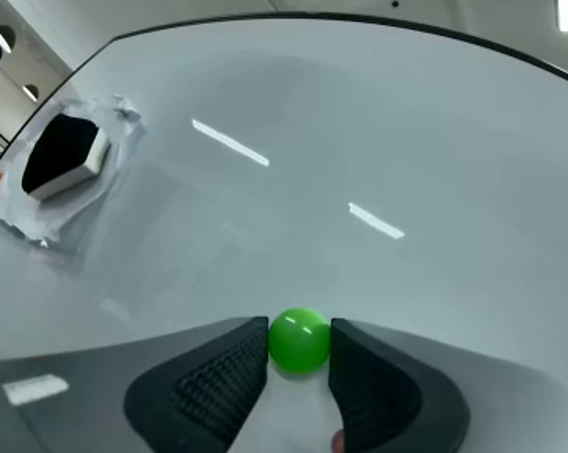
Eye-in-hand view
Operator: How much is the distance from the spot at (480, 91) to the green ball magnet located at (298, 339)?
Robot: 253 mm
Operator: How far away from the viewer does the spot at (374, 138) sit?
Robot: 155 mm
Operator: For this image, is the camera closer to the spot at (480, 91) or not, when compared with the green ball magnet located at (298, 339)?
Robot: No
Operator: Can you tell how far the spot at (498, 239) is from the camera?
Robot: 111 mm
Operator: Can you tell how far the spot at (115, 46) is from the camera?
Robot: 424 mm
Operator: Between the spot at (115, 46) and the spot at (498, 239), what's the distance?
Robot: 778 mm
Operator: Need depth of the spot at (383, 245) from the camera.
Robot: 126 mm
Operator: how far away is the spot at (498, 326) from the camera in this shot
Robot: 94 mm
